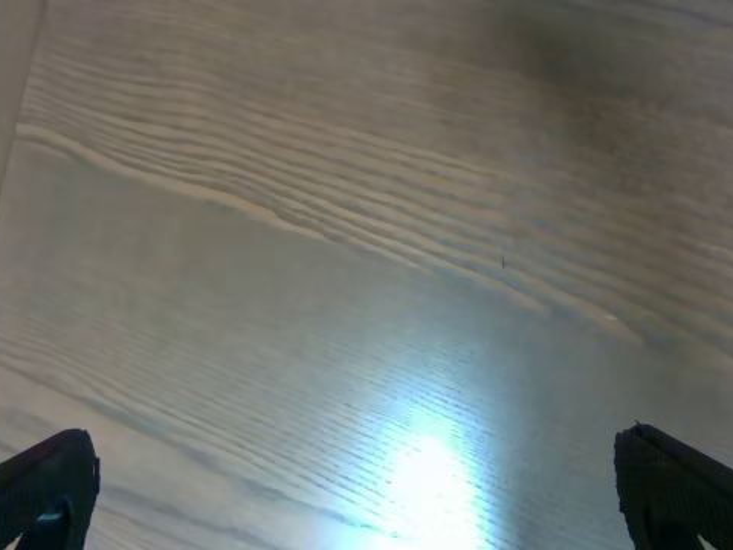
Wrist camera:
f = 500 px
What's the spatial distance between pixel x=125, y=384 and pixel x=43, y=95? Give it in centimeters. Format: JSON
=> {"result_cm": 25.1}
I want to know how far pixel x=238, y=112 is from the camera. Give it in centimeters. Format: JSON
=> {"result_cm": 37.4}
Estimate depth: pixel x=125, y=384. Give it in centimeters. Format: JSON
=> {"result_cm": 40.3}
Say the depth of pixel x=597, y=144. Give it in centimeters. Format: JSON
=> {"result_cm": 31.4}
Estimate the distance that separates pixel x=723, y=289 and pixel x=329, y=72. Give it in centimeters. Format: JSON
=> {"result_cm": 29.6}
Along the viewing direction, how far away is pixel x=723, y=289? Give it in centimeters. Format: JSON
=> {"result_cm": 29.8}
Which has the larger distance to the camera, pixel x=329, y=72 or pixel x=43, y=95? Format: JSON
=> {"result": "pixel x=43, y=95"}
